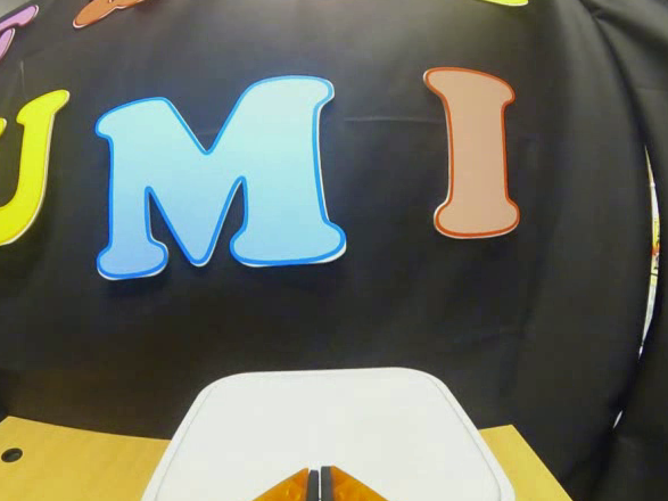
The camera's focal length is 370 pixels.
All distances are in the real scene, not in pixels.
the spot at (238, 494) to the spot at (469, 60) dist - 68.4cm.
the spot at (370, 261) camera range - 50.6cm.
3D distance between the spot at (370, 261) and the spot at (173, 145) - 33.8cm.
